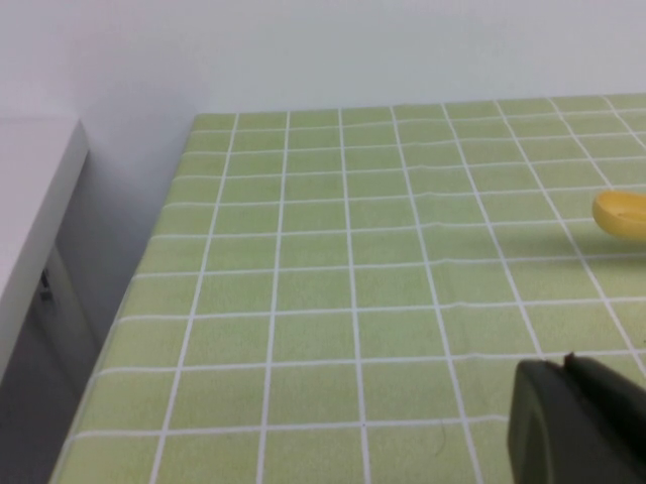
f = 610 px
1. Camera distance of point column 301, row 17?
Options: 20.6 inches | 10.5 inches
20.6 inches
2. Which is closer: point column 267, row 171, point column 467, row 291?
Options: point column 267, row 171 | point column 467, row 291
point column 467, row 291
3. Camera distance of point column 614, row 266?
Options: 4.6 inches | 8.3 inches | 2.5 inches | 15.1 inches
15.1 inches
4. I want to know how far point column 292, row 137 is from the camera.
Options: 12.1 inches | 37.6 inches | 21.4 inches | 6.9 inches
21.4 inches
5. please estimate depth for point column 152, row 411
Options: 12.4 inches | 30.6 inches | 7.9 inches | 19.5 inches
12.4 inches
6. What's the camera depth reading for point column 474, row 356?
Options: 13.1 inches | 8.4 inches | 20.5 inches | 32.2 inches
13.1 inches
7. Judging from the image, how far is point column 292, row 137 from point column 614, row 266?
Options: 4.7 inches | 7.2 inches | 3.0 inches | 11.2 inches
11.2 inches
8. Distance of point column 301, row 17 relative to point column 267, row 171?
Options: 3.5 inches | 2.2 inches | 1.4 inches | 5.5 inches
5.5 inches
